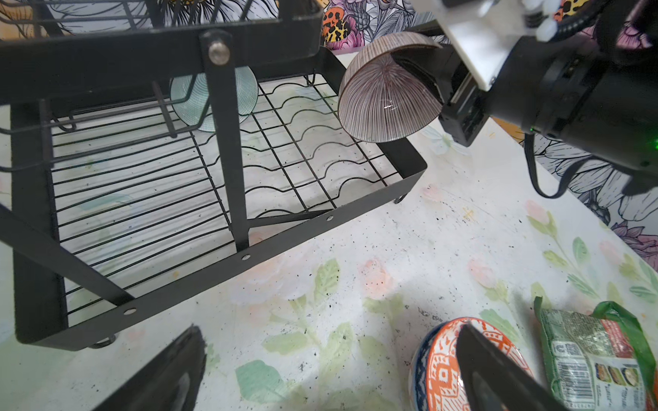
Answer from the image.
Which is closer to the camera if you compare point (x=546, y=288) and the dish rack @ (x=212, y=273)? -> the dish rack @ (x=212, y=273)
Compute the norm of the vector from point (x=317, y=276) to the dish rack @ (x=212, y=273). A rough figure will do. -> 12 cm
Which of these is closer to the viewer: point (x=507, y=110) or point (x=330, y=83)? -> point (x=507, y=110)
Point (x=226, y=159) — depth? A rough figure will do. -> 15 cm
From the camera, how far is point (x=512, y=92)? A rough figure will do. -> 17 cm
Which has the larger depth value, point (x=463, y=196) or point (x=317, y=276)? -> point (x=463, y=196)
